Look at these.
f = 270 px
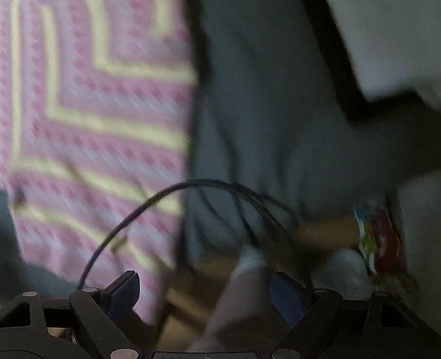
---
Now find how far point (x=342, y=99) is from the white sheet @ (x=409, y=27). Roughly 0.079 m
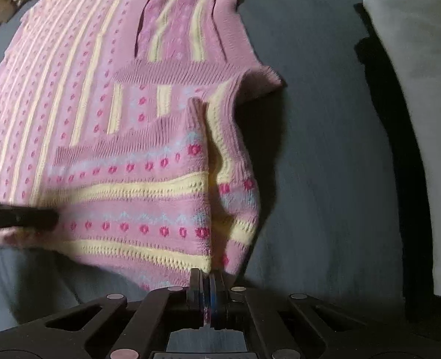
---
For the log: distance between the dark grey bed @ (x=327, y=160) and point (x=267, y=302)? Roughly 0.125 m
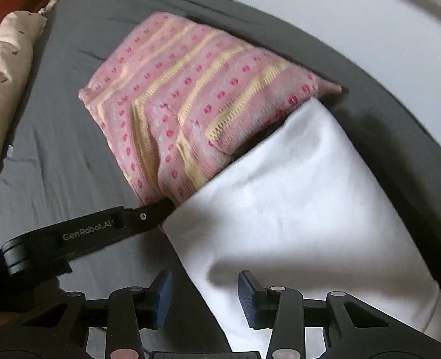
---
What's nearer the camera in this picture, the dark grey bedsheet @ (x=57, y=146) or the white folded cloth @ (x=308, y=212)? The white folded cloth
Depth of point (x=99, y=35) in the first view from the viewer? Roughly 0.200 m
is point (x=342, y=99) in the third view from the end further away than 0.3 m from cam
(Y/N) N
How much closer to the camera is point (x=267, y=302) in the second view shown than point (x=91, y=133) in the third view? 0.300 m
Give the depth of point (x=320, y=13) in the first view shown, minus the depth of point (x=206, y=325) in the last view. -0.033 m
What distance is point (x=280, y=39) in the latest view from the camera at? Roughly 0.279 m
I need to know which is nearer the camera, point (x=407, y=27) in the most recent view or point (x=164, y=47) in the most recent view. Point (x=407, y=27) in the most recent view
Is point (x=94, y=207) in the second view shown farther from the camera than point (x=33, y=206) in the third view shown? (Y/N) N
